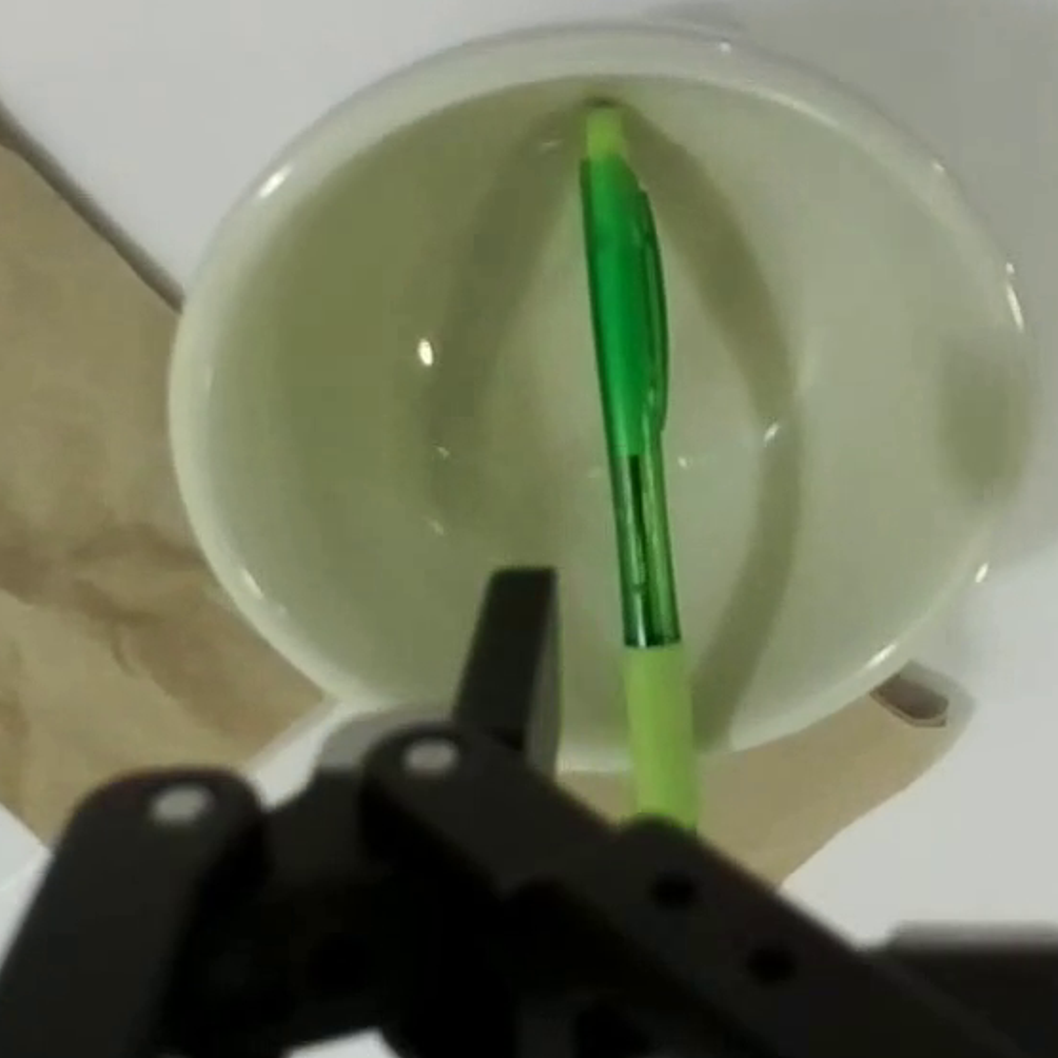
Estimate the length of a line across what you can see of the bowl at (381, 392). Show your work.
Actual size ≈ 12.9 cm
Opposite edges: (200, 273), (1005, 505)
Size in pixels = √((1005 − 200)² + (505 − 273)²) = 838 px
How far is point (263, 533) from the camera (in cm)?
22.2
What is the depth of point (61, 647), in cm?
28.5
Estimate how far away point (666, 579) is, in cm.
25.1
